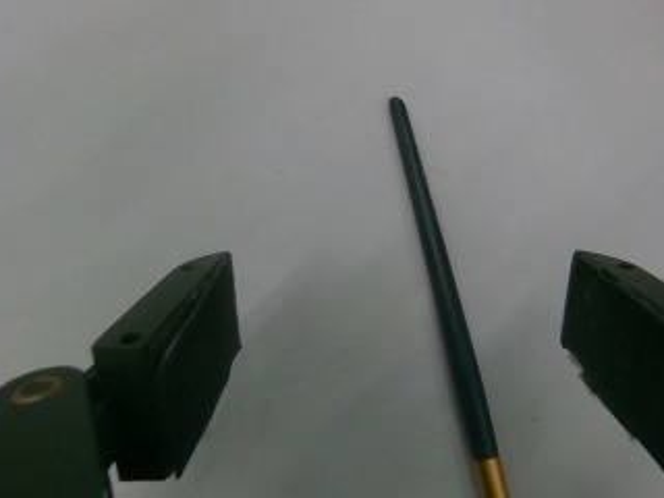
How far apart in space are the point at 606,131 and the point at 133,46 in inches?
6.20

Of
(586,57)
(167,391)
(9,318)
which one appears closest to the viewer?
(167,391)

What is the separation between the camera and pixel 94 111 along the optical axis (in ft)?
0.462

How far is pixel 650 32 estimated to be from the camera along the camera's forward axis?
153mm

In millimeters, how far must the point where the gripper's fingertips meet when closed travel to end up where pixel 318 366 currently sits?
38

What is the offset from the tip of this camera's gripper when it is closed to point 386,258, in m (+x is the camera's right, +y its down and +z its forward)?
(0.000, -0.004, 0.024)

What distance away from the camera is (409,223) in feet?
0.451

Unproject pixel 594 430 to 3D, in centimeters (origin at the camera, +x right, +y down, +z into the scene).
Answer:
(7.8, 5.4, 12.8)

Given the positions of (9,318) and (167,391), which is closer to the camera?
(167,391)

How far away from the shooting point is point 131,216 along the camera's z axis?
135 millimetres

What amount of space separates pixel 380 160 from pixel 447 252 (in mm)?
35

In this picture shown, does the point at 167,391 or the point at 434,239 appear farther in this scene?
the point at 434,239

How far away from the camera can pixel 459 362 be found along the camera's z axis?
0.128 m

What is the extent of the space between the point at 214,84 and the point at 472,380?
0.120 m

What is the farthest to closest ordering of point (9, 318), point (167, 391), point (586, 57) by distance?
point (586, 57) → point (9, 318) → point (167, 391)

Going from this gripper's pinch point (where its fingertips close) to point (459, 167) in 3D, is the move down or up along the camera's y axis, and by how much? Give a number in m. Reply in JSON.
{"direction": "up", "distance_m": 0.033}

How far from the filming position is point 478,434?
0.123 metres

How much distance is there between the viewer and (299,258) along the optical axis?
134mm

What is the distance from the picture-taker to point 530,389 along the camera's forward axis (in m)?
0.130

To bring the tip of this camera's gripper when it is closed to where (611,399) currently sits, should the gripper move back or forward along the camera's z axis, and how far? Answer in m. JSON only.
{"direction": "back", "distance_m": 0.031}

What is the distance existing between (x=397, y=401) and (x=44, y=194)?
0.120 meters

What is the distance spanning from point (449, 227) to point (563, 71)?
7.0 cm

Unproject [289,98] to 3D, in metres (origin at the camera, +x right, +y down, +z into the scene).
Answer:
(-0.013, -0.048, 0.144)

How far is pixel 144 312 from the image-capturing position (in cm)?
7.2

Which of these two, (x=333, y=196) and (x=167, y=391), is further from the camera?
(x=333, y=196)

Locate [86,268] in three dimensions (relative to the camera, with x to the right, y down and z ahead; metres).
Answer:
(-0.070, 0.006, 0.132)

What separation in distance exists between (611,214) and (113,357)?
145mm
